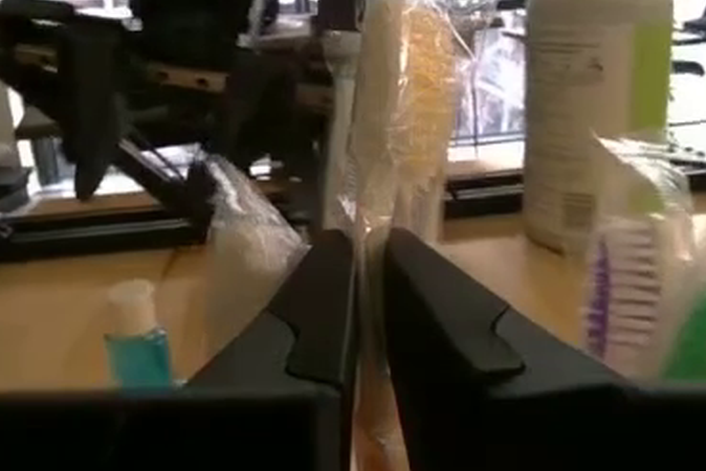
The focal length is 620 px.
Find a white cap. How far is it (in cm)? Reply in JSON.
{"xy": [131, 297], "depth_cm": 29.6}
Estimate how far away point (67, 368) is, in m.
0.394
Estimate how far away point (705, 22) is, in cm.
222.1
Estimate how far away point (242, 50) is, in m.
0.296
